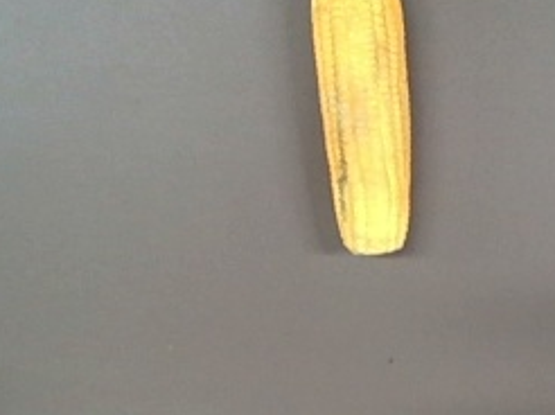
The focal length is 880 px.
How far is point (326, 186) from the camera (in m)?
0.52
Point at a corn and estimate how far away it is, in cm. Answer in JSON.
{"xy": [357, 23], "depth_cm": 45.7}
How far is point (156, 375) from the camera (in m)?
0.54
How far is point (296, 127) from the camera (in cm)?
51.1
